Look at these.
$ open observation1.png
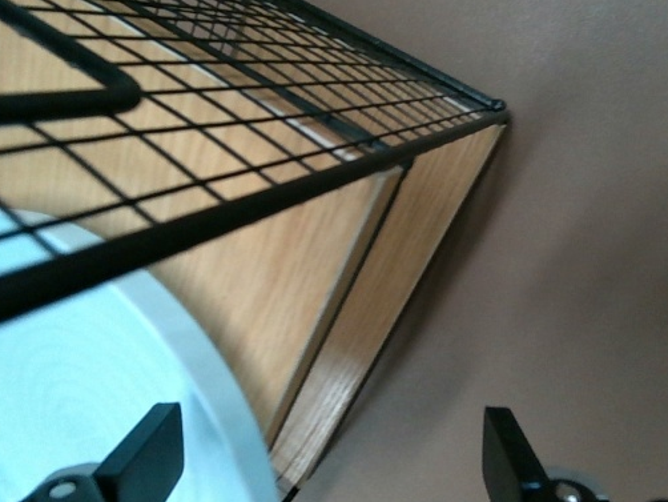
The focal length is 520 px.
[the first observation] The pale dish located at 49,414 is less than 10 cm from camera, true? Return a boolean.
false
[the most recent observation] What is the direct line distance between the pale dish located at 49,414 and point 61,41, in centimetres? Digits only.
16.9
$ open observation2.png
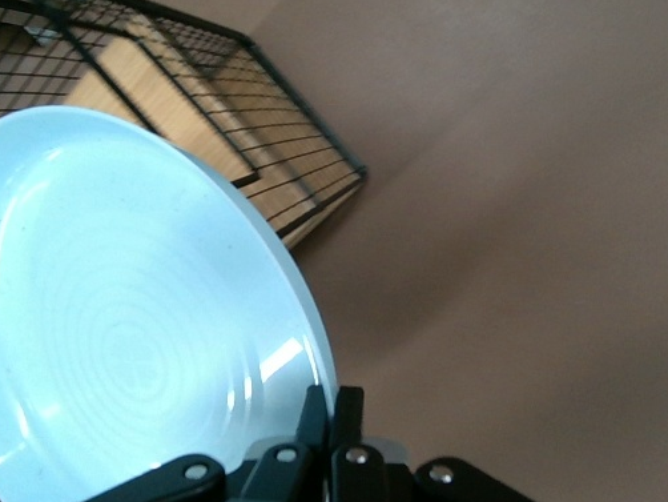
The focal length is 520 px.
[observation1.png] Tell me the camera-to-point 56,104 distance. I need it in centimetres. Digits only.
7.6
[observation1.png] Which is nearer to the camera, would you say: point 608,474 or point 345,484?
point 608,474
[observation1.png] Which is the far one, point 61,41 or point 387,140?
point 387,140
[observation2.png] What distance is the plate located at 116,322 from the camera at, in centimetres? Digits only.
19.5
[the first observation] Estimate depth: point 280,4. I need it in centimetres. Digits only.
27.6
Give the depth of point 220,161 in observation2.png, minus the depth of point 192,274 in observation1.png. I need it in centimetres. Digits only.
13.5
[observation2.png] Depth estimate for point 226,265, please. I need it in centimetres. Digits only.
16.9
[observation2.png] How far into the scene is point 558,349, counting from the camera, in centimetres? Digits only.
44.7
